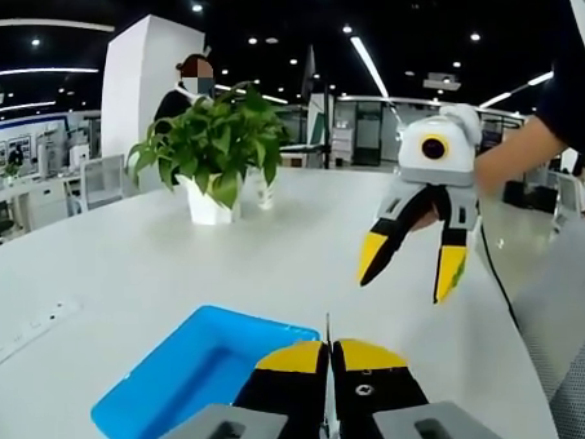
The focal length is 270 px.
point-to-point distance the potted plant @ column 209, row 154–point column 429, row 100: 564.6cm
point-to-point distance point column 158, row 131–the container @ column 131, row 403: 62.5cm
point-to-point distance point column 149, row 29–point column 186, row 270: 339.2cm
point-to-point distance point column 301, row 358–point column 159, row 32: 372.8cm
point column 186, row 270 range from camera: 42.6cm
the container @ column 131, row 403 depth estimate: 14.5cm
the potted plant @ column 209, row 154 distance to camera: 54.9cm
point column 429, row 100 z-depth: 474.4cm
